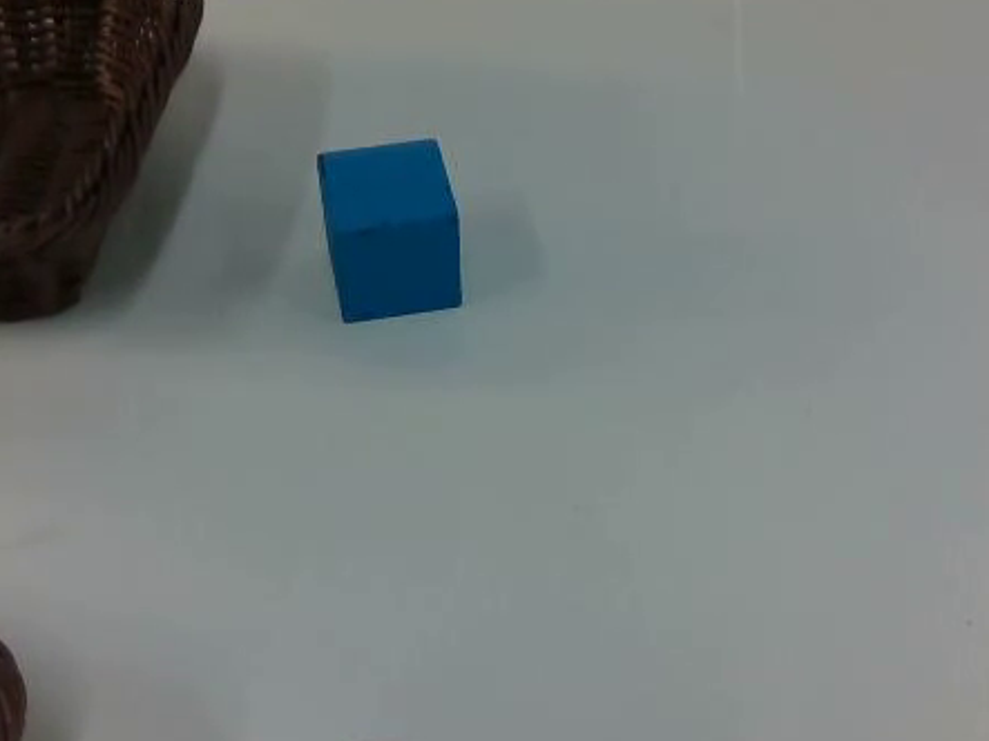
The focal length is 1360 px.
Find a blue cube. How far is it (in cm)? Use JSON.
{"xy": [391, 210], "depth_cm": 51.5}
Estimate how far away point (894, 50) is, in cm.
66.6
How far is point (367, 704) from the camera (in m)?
0.435
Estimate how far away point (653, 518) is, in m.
0.482
